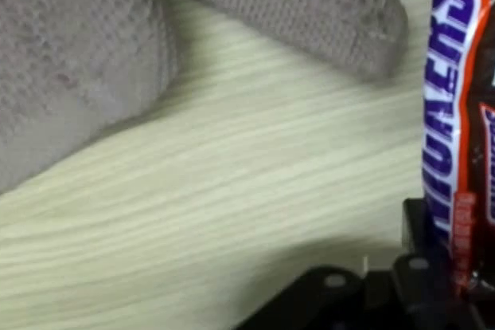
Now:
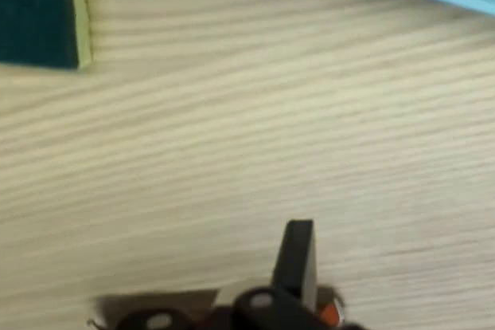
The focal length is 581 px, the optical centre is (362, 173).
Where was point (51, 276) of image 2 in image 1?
out of view
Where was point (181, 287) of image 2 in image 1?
out of view
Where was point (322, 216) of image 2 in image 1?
out of view
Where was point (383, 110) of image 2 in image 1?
out of view
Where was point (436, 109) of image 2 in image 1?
out of view
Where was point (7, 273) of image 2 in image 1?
out of view
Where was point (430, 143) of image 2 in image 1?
out of view
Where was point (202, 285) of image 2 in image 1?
out of view
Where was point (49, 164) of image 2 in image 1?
out of view
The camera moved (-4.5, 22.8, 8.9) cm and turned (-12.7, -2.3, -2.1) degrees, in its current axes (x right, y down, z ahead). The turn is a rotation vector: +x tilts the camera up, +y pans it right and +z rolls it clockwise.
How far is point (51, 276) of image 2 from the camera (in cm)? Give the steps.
Match in image 1: out of view, so can't triangulate
Depth ≈ 29.0 cm
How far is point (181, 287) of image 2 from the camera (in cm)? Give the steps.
Match in image 1: out of view, so can't triangulate
Depth ≈ 28.7 cm
